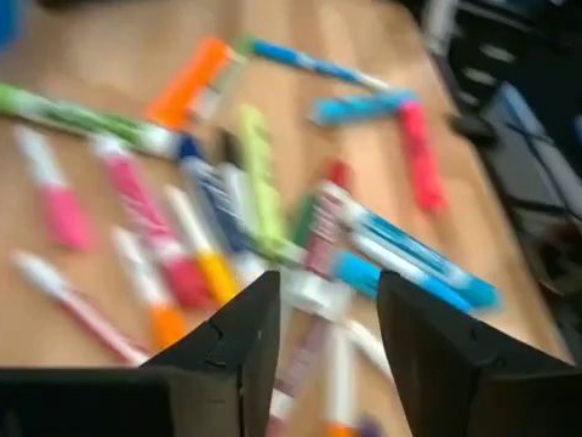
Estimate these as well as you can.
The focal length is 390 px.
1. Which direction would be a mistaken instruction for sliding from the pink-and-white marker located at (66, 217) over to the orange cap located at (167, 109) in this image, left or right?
Left
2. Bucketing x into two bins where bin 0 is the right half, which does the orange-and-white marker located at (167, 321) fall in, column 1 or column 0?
Column 1
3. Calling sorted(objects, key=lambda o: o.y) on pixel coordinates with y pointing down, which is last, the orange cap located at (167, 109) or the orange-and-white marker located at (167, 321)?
The orange-and-white marker
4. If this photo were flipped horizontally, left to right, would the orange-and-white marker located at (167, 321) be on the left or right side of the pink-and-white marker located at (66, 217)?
Left
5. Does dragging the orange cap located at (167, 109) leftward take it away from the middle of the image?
Yes
